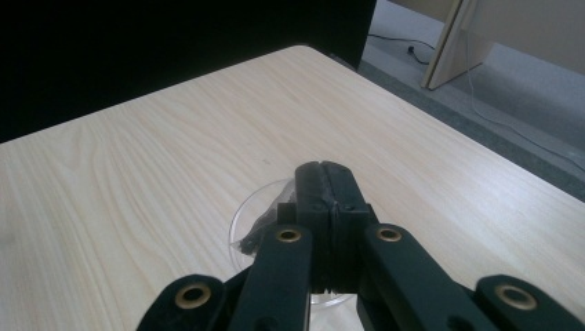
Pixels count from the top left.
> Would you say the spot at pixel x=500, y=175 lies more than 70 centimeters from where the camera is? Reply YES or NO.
NO.
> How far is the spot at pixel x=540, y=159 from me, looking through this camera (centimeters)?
Approx. 124.3 centimeters.
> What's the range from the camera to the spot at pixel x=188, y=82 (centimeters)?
Approx. 40.0 centimeters.
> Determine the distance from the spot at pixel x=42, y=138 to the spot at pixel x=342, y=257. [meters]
Approx. 0.371 meters.
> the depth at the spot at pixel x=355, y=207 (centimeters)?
Approx. 8.5 centimeters.
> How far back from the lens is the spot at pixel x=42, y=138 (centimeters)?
Approx. 31.8 centimeters.
